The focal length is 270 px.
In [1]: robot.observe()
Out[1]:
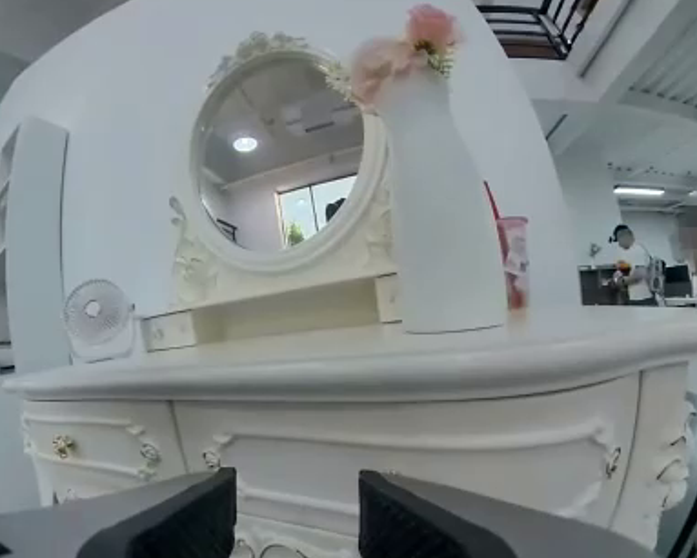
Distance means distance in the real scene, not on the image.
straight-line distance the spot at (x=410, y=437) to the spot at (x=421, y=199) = 184 mm
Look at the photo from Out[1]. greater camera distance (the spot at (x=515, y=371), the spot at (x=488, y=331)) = The spot at (x=488, y=331)
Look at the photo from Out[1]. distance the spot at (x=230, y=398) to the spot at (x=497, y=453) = 191 mm
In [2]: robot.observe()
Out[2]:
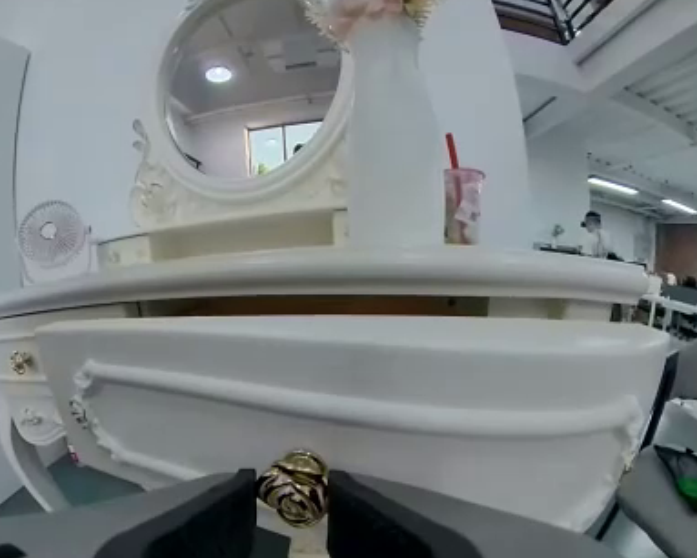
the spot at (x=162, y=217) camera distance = 595 mm
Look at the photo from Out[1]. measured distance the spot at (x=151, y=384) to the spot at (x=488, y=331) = 283 mm
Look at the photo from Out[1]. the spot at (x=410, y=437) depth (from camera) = 157 mm
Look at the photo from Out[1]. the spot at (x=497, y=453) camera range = 144 mm
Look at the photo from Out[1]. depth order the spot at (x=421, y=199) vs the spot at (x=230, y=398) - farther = The spot at (x=421, y=199)
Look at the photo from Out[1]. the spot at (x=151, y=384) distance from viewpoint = 191 mm
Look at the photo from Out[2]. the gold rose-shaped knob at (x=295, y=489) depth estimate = 81 mm
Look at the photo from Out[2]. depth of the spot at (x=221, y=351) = 105 mm
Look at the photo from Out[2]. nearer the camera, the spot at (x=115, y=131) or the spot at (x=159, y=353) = The spot at (x=159, y=353)
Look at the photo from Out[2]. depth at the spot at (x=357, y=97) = 263 mm
